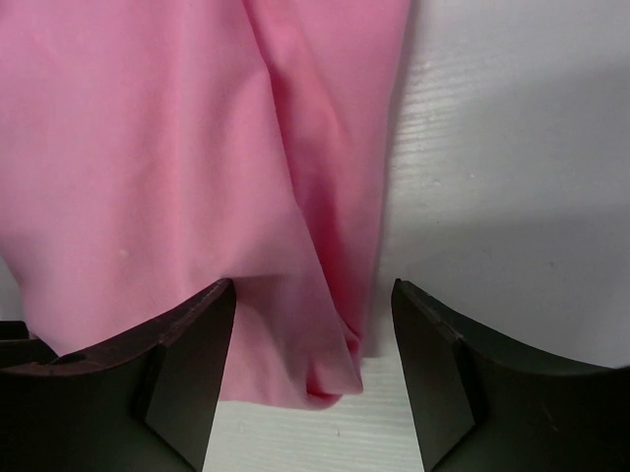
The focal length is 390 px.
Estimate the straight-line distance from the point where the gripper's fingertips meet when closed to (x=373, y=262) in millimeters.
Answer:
26

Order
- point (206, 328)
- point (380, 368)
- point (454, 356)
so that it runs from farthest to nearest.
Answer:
point (380, 368)
point (206, 328)
point (454, 356)

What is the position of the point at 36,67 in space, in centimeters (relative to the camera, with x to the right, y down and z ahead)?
(-12.2, -7.4, 17.1)

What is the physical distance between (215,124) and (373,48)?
2.40 inches

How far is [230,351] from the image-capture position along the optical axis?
6.43 inches

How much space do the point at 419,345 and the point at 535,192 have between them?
6.5 centimetres

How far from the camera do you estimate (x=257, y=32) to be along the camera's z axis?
13.7 cm

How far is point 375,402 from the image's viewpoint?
0.17 meters

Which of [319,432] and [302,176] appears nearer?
[302,176]

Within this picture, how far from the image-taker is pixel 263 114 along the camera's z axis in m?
0.14

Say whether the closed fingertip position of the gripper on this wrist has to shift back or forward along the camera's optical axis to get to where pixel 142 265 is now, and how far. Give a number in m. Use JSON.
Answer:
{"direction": "forward", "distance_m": 0.021}

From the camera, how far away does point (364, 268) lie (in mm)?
151

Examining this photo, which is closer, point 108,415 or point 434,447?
point 108,415

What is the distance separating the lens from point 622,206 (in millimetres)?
119

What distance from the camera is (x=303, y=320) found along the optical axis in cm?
14.7

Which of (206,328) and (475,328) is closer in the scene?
(475,328)

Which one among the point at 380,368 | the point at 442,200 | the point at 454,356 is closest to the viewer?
the point at 454,356

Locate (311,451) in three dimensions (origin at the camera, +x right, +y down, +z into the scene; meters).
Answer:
(0.000, 0.105, 0.186)

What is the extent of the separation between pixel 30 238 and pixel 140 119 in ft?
0.30

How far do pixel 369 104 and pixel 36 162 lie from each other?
6.18 inches

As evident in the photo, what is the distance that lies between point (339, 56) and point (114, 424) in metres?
0.12

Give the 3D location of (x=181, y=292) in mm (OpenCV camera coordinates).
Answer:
(-55, 25, 165)

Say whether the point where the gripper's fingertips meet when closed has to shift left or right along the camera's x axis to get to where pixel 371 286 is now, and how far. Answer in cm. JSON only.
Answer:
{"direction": "right", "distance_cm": 2.4}

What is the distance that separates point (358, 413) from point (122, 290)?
0.393 feet

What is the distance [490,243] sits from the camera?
13.5 cm

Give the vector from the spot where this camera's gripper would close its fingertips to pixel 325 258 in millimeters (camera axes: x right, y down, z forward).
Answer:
(5, -12, 2)

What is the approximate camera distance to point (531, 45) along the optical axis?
118mm
